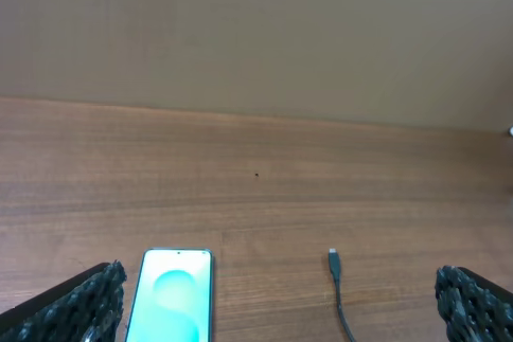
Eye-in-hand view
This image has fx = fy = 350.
Along the hand's own axes, what displacement gets it to the phone? Reply in plain English.
I'd say 10.1 cm left, 18.7 cm down and 13.4 cm forward.

